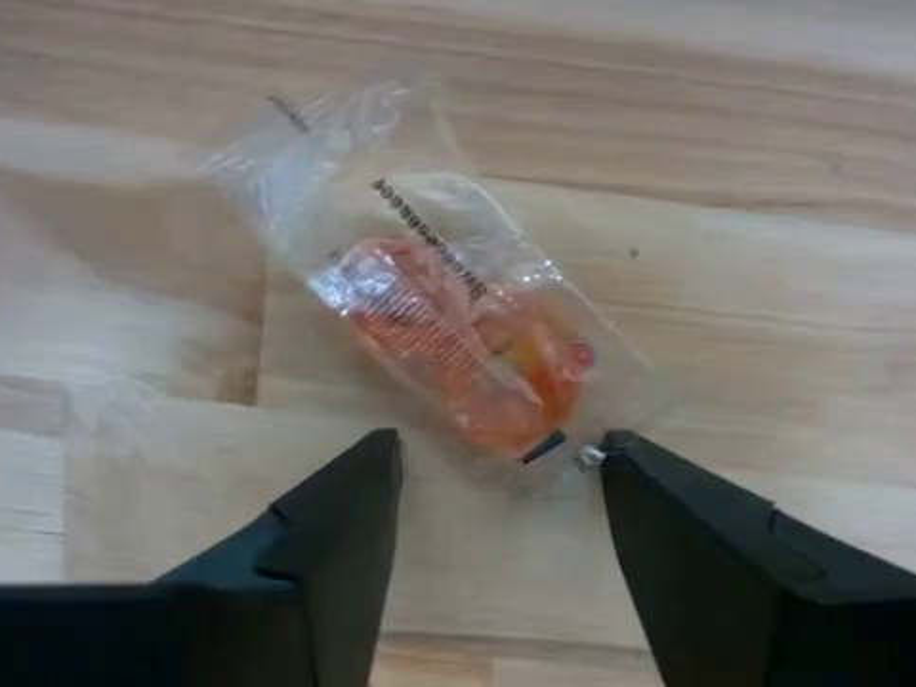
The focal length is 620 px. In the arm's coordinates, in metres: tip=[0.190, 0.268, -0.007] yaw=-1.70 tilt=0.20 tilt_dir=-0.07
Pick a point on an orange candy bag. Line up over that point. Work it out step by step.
Orange candy bag: pixel (460, 344)
Spot straight below the gripper: (503, 456)
Error right in the image ≈ -0.008 m
Error up in the image ≈ 0.020 m
Image right, in the arm's axes = (cos(yaw), sin(yaw)) = (cos(-1.70), sin(-1.70)) = (-0.129, -0.992)
Image up, in the arm's axes = (-sin(yaw), cos(yaw)) = (0.992, -0.129)
Move = error right × image right + error up × image up = -0.008 × (-0.129, -0.992) + 0.020 × (0.992, -0.129) = (0.021, 0.005) m
Target = tip + move = (0.190, 0.268) + (0.021, 0.005) = (0.211, 0.273) m
Length of the move = √(0.021² + 0.005²) = 0.022 m
Lined up to begin with (within 0.02 m)? 0.022 ≥ 0.02, so no
